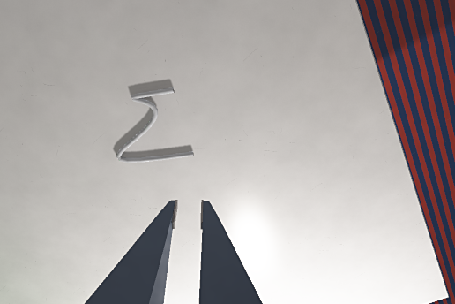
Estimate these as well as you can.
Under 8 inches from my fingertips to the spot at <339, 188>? No.
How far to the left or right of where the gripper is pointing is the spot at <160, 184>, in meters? 0.057 to the left
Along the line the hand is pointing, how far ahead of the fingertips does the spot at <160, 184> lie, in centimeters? 21.1
